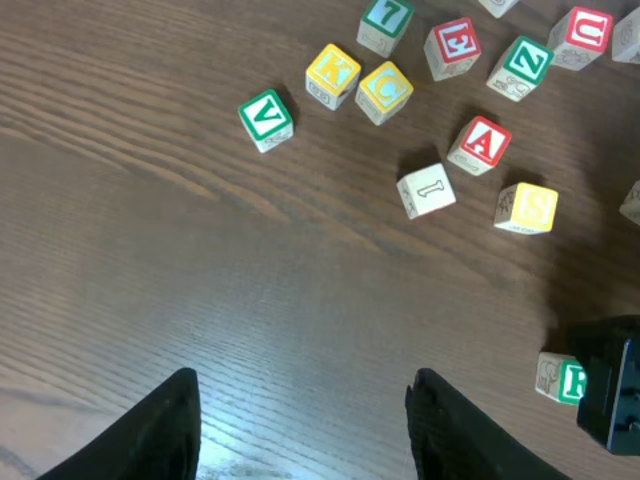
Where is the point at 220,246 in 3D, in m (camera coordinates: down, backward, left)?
(0.005, -0.334, 0.078)

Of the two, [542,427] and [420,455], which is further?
[542,427]

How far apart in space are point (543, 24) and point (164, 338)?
1.285ft

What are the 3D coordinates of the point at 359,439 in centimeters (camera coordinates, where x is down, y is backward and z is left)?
(15.1, -32.8, -2.9)

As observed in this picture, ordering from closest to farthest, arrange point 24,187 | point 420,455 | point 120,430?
point 120,430, point 420,455, point 24,187

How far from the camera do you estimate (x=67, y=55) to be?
0.341 metres

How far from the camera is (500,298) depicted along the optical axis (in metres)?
0.339

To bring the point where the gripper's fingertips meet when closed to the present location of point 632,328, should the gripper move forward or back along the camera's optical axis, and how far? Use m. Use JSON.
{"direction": "forward", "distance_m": 0.144}

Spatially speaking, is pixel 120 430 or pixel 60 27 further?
pixel 60 27

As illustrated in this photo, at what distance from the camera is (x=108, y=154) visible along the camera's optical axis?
1.103ft

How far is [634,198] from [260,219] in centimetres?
28.6

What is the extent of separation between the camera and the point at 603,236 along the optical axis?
0.346 meters

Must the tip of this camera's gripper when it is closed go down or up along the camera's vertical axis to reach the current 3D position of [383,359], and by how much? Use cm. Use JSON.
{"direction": "down", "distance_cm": 5.7}

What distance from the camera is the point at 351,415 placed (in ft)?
1.079

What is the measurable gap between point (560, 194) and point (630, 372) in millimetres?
165

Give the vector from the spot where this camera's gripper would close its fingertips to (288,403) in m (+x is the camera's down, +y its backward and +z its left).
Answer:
(0.090, -0.233, 0.019)

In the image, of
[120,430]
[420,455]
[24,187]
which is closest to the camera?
[120,430]

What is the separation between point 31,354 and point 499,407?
362 millimetres

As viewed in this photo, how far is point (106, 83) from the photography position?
34.1 cm

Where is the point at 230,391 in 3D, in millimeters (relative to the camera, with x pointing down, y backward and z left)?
(115, -327, 69)

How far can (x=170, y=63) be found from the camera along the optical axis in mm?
344

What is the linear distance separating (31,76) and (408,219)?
32.5 centimetres

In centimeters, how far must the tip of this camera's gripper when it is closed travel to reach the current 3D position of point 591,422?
21.9

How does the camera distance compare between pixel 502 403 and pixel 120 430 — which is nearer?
pixel 120 430

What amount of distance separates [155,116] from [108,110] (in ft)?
0.126

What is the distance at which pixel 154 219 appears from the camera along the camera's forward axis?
1.095ft

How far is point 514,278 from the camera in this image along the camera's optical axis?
341 mm
